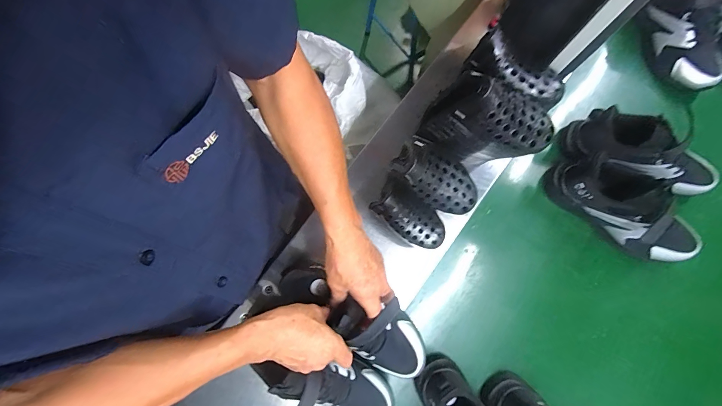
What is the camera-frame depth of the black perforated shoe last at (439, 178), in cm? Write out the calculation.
Edges: (399, 152), (475, 205)
Actual size parallel to the image plane ~ 12.9 cm
Size in the image = sqrt((475 - 399)**2 + (205 - 152)**2) = 93 px
Focal length ~ 320 px
Depth = focal length * actual size / size in the image = 320 * 12.9 / 93 = 44.4 cm
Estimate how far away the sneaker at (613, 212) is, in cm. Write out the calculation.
Edges: (559, 161), (697, 254)
Actual size parallel to the image plane ~ 28.0 cm
Size in the image = sqrt((697 - 559)**2 + (254 - 161)**2) = 166 px
Depth = focal length * actual size / size in the image = 320 * 28.0 / 166 = 54.0 cm
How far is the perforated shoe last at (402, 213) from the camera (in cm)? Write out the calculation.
Edges: (381, 191), (441, 244)
Actual size parallel to the image plane ~ 12.5 cm
Size in the image = sqrt((441 - 381)**2 + (244 - 191)**2) = 80 px
Depth = focal length * actual size / size in the image = 320 * 12.5 / 80 = 50.0 cm
